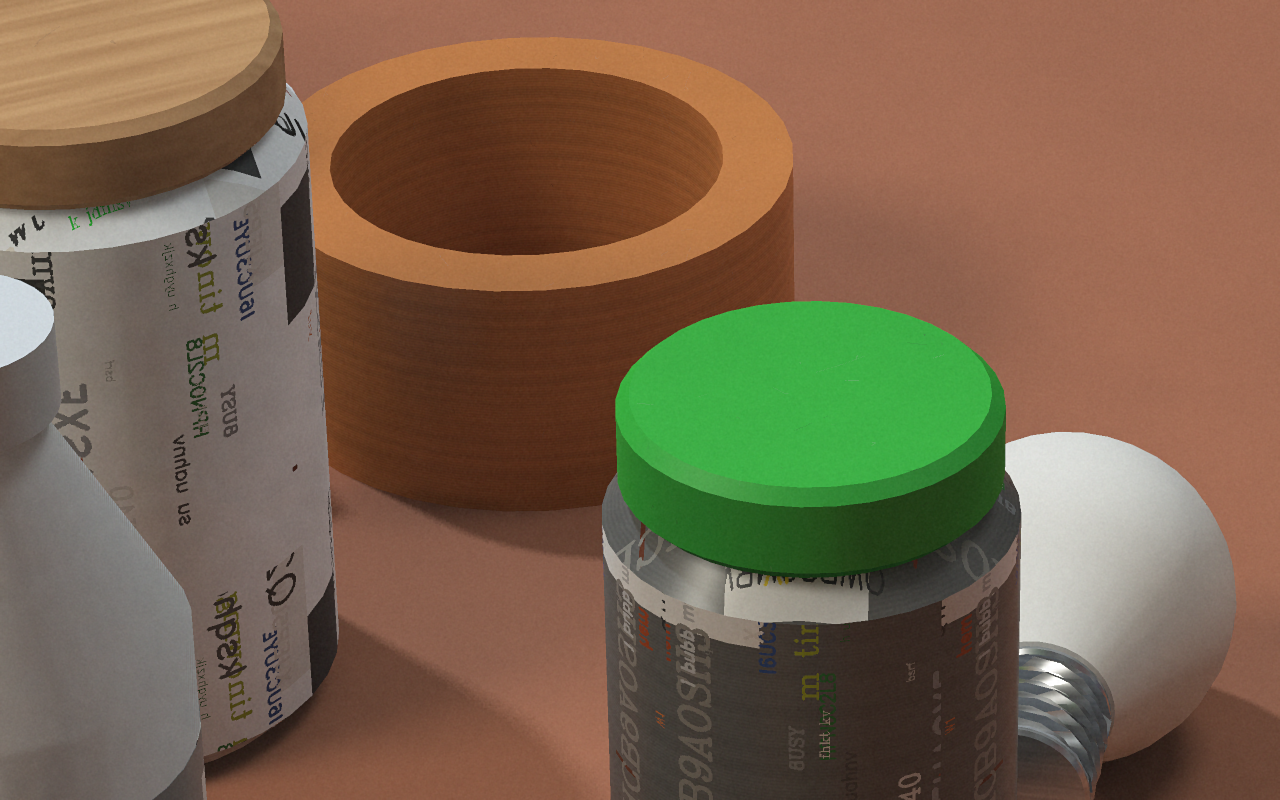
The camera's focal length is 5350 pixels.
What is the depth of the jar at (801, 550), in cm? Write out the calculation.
True size ≈ 6.0 cm
Edges: (603, 550), (1020, 550)
Size in pixels = 1020 − 603 = 417 px
Distance = focal length × true size / size in pixels = 5350 × 6.0 / 417 = 77.0 cm
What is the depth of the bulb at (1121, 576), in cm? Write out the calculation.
True size ≈ 5.4 cm
Edges: (1117, 440), (1128, 755)
Size in pixels = √((1128 − 1117)² + (755 − 440)²) = 315 px
Distance = focal length × true size / size in pixels = 5350 × 5.4 / 315 = 91.7 cm
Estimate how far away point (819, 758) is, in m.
0.765
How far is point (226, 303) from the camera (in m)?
0.896
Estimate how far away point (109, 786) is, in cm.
75.1
